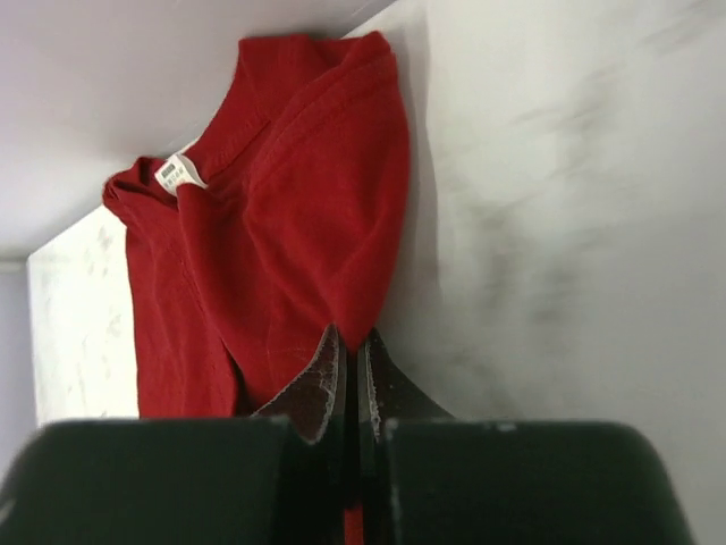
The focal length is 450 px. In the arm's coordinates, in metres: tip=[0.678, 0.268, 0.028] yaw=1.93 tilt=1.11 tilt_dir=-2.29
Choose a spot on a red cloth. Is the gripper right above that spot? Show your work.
Red cloth: at (245, 263)
Where the gripper would land: (368, 334)
Error right in the picture ≈ -0.064 m
Error up in the picture ≈ 0.027 m
Picture right, in the arm's axes = (cos(yaw), sin(yaw)) = (cos(1.93), sin(1.93)) = (-0.352, 0.936)
Picture up, in the arm's axes = (-sin(yaw), cos(yaw)) = (-0.936, -0.352)
Move = error right × picture right + error up × picture up = -0.064 × (-0.352, 0.936) + 0.027 × (-0.936, -0.352) = (-0.003, -0.069) m
Target = tip + move = (0.678, 0.268) + (-0.003, -0.069) = (0.675, 0.199) m
Length of the move = √((-0.003)² + (-0.069)²) = 0.069 m
Lined up (within 0.02 m)? 0.069 ≥ 0.02, so no
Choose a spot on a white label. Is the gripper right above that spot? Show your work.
White label: at (177, 170)
Where the gripper would land: (368, 334)
Error right in the picture ≈ -0.110 m
Error up in the picture ≈ 0.076 m
Picture right, in the arm's axes = (cos(yaw), sin(yaw)) = (cos(1.93), sin(1.93)) = (-0.352, 0.936)
Picture up, in the arm's axes = (-sin(yaw), cos(yaw)) = (-0.936, -0.352)
Move = error right × picture right + error up × picture up = -0.110 × (-0.352, 0.936) + 0.076 × (-0.936, -0.352) = (-0.032, -0.130) m
Target = tip + move = (0.678, 0.268) + (-0.032, -0.130) = (0.646, 0.138) m
Length of the move = √((-0.032)² + (-0.130)²) = 0.134 m
Lined up (within 0.02 m)? 0.134 ≥ 0.02, so no
